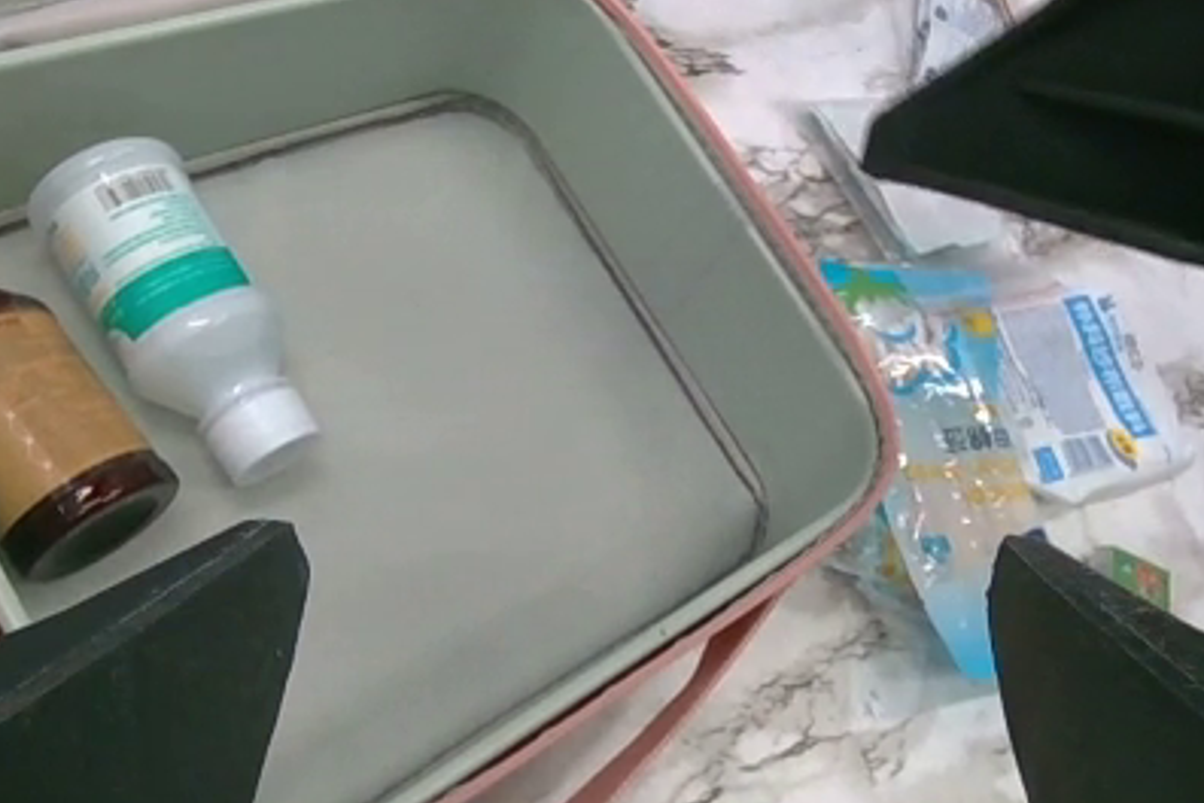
Operator: The gripper's maximum opening is 2 centimeters. Is the white bottle @ (193, 330) too wide to go between the fingers?
Options: No | Yes
Robot: Yes
Operator: The white bottle @ (193, 330) won't move. To reach it, does the brown bottle @ (62, 479) go up or down in the image?
Options: up | down
Robot: up
Operator: Centring the white bottle @ (193, 330) horizontally in the frame: does it need to travel right or left?
Options: right | left
Robot: right
